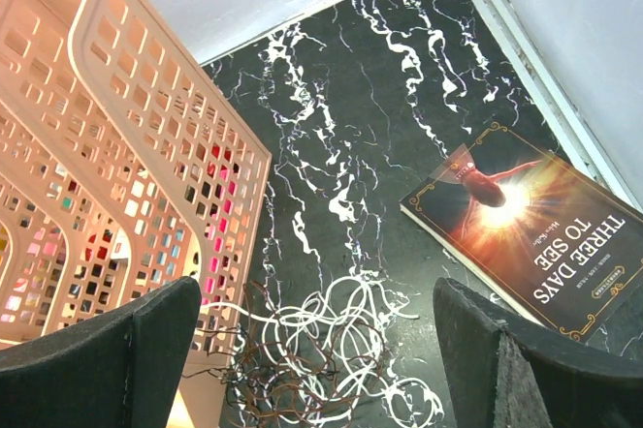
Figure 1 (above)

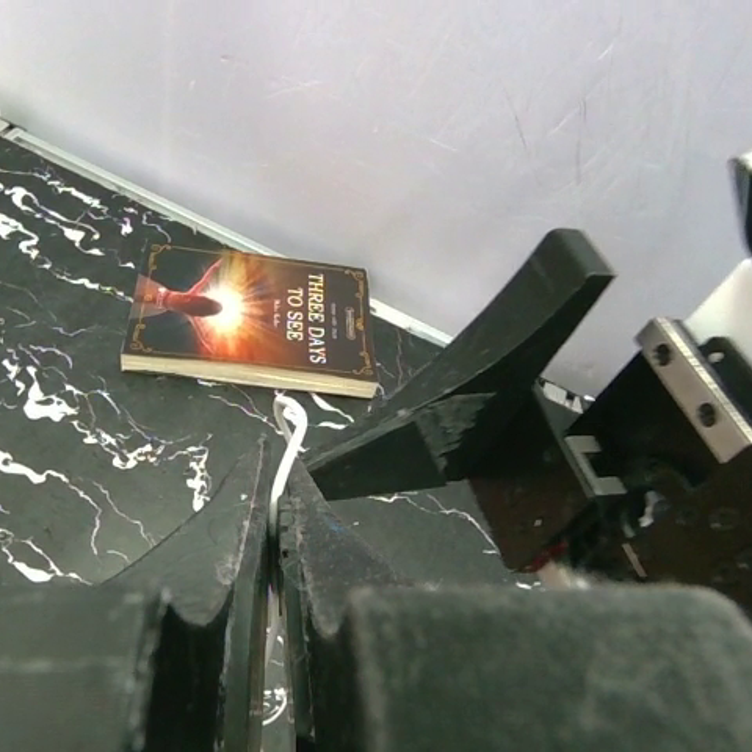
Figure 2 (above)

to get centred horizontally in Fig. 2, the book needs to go right.
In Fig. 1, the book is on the right.
